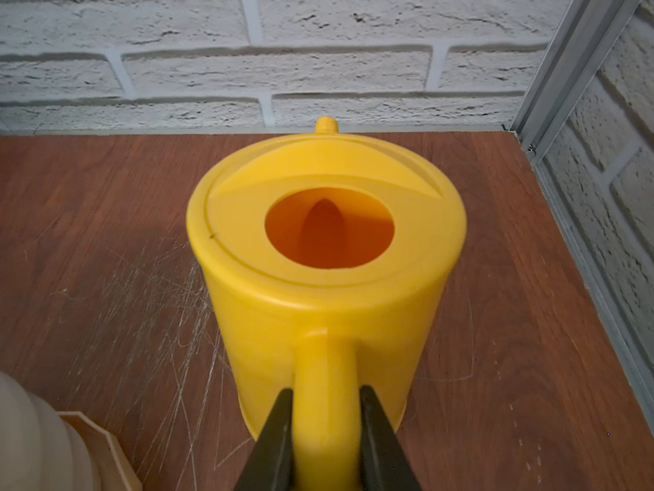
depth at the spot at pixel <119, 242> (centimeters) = 26
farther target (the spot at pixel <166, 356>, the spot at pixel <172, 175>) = spot at pixel <172, 175>
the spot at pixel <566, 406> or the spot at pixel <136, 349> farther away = spot at pixel <136, 349>
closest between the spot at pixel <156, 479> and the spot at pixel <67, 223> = spot at pixel <156, 479>
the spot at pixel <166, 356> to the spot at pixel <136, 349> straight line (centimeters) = 2
